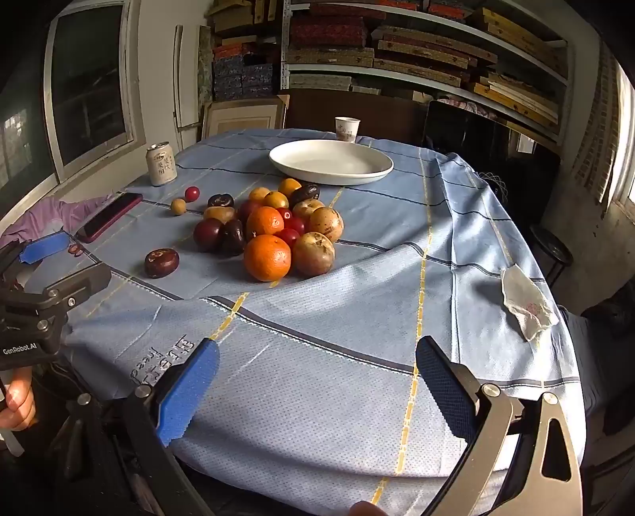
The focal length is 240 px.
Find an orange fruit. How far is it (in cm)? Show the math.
Position in the image: (268, 253)
Edge pixels: (243, 258), (291, 258)
Span in pixels = 291 - 243 = 48 px
True span ≈ 4.6 cm
Distance = focal length · true span / span in pixels = 240 · 4.6 / 48 = 23.0 cm
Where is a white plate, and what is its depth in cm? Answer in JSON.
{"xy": [327, 162], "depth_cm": 51.4}
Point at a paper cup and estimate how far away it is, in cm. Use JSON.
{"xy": [347, 126], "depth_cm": 60.1}
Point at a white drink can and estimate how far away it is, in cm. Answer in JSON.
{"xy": [159, 156], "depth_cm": 39.1}
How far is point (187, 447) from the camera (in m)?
0.112
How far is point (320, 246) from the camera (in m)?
0.243
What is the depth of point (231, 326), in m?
0.185
